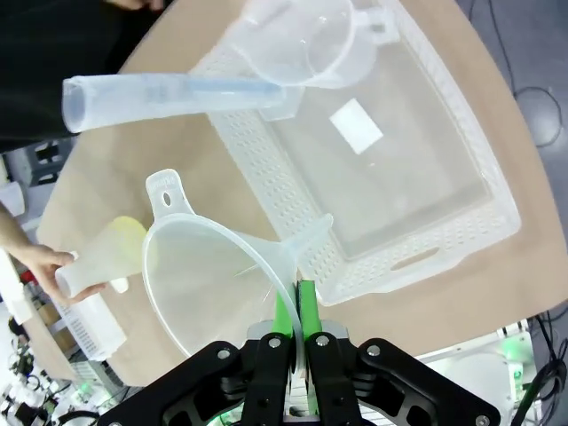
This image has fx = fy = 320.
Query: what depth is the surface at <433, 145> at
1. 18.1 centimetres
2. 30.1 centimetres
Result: 2
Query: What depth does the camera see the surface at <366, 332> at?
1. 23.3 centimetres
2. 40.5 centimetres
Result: 2
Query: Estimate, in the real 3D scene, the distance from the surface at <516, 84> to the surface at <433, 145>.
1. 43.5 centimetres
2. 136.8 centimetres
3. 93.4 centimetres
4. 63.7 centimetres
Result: 3
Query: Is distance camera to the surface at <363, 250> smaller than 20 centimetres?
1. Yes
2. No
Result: 2
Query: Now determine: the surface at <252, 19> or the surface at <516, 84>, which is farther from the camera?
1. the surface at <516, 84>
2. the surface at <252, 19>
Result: 1
